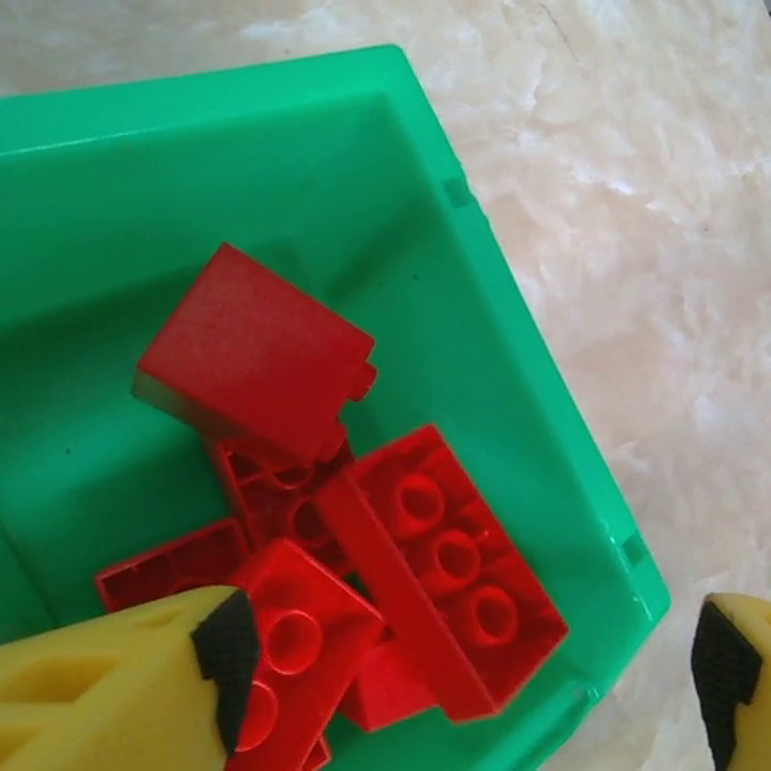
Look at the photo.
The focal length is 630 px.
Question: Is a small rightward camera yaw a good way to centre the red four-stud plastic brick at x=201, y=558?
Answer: no

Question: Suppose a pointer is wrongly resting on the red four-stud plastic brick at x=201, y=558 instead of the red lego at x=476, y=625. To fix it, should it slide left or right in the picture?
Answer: right

